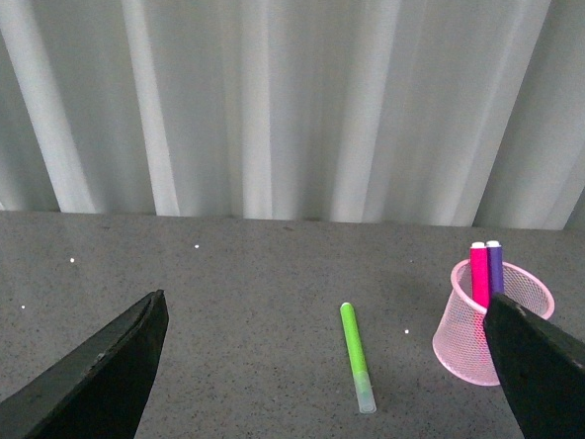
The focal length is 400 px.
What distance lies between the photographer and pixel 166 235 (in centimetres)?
59.5

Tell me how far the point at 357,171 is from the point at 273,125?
0.483 feet

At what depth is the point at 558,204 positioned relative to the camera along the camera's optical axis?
0.64 metres

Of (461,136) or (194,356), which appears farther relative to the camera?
(461,136)

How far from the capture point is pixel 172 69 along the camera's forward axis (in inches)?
20.35

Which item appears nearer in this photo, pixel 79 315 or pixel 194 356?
pixel 194 356

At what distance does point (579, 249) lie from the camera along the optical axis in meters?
0.62

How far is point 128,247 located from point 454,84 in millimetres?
520

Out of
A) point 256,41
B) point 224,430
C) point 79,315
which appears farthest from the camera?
point 256,41

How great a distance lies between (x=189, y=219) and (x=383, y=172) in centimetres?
31.8

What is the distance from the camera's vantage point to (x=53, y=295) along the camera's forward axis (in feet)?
1.55

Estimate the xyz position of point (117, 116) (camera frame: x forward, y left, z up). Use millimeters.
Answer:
(589, 264, 155)

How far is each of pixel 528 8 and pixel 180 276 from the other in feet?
1.78

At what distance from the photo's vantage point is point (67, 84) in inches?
20.94

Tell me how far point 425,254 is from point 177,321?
1.194 feet

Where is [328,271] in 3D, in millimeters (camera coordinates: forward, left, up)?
(540, -49, -71)

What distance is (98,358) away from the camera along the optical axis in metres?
0.07

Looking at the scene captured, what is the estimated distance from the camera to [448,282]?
0.53 metres

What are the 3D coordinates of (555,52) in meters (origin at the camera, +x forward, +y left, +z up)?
(0.539, -0.357, 0.226)

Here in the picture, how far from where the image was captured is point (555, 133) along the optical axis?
58.0 cm

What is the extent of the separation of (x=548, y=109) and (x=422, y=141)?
178 mm

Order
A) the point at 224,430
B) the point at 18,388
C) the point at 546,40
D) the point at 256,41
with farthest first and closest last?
the point at 546,40, the point at 256,41, the point at 18,388, the point at 224,430

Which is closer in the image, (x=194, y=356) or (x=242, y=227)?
(x=194, y=356)
